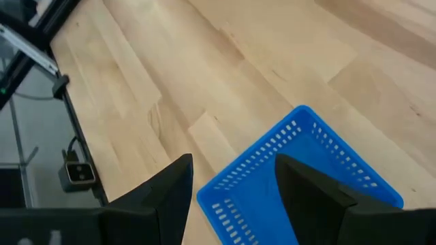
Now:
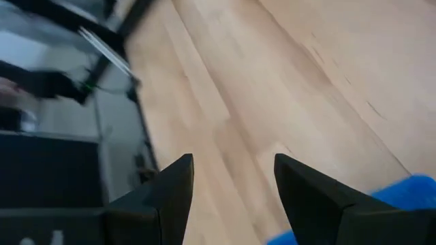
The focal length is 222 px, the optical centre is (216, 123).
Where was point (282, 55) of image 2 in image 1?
[205, 39]
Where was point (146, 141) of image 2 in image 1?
[77, 137]
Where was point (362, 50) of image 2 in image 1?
[264, 30]
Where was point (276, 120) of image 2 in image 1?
[204, 94]
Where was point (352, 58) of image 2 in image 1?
[258, 37]
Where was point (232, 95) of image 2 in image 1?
[164, 78]
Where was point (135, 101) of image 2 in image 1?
[63, 98]
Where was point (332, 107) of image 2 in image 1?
[247, 76]
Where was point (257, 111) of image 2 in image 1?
[186, 90]
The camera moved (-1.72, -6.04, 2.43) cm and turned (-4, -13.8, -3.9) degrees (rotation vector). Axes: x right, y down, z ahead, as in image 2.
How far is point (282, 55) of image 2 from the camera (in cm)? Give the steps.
Match in image 1: (205, 39)
Lens distortion: small
With the camera's turn undone = (205, 39) rotated by (4, 13.8, 3.9) degrees = (266, 20)
Shift in y = 20 - 55 = -35 px
Pixels from centre = 20 - 123 = -103 px
Depth = (focal length · move down - pixels from centre · move ahead) / shift = (222 · (-6.04) - (-103) · 2.43) / (-35) = (-1340.88 - (-250.29)) / (-35) = -1090.59 / (-35) = 31.2 cm
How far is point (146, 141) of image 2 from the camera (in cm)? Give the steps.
Match in image 1: (77, 137)
Lens distortion: small
With the camera's turn undone = (77, 137) rotated by (4, 13.8, 3.9) degrees = (143, 114)
Shift in y = 114 - 141 = -27 px
Pixels from centre = 114 - 123 = -9 px
Depth = (focal length · move down - pixels from centre · move ahead) / shift = (222 · (-6.04) - (-9) · 2.43) / (-27) = (-1340.88 - (-21.87)) / (-27) = -1319.01 / (-27) = 48.9 cm
